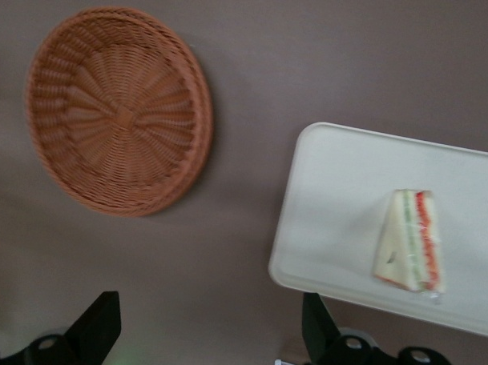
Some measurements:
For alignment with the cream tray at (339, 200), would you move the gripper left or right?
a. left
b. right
b
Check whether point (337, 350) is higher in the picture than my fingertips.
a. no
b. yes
a
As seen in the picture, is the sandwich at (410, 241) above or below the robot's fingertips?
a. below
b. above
b
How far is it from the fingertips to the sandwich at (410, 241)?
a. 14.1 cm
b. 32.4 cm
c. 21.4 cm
b
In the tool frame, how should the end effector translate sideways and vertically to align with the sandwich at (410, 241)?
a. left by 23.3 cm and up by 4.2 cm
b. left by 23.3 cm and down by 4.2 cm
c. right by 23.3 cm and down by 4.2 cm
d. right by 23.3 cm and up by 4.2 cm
c
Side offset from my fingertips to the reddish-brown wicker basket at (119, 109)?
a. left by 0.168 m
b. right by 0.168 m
a
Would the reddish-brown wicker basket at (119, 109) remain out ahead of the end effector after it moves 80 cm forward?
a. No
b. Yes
a
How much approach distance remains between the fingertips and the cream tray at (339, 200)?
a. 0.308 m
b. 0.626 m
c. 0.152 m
a
